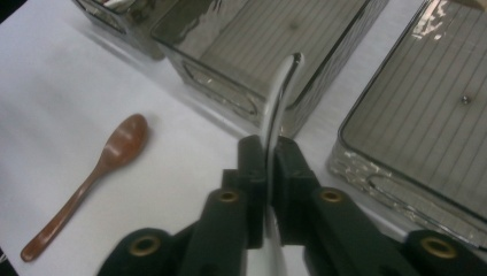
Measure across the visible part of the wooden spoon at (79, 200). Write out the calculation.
Actual span ≈ 17.6 cm
Edges: (33, 259), (144, 120)
Apparent span = √((144 - 33)² + (259 - 120)²) = 178 px
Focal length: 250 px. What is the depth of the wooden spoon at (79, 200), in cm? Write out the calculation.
Distance = focal length · actual span / apparent span = 250 · 17.6 / 178 = 24.7 cm
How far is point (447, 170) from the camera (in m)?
0.215
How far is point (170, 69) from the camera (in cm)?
30.5
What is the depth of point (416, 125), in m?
0.233
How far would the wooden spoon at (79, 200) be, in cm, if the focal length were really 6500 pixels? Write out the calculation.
Distance = focal length · actual span / apparent span = 6500 · 17.6 / 178 = 642.7 cm
